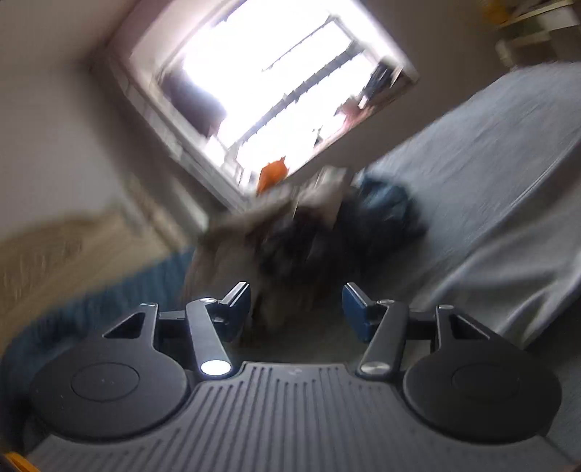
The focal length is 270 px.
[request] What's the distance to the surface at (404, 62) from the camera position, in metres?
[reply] 1.399
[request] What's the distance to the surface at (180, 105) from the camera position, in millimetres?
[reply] 1995
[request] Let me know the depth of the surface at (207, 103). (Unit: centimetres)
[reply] 204.3
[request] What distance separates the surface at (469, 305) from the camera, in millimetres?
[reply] 250
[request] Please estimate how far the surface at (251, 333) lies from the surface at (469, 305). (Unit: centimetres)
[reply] 39.4
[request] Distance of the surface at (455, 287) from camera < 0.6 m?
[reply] Yes
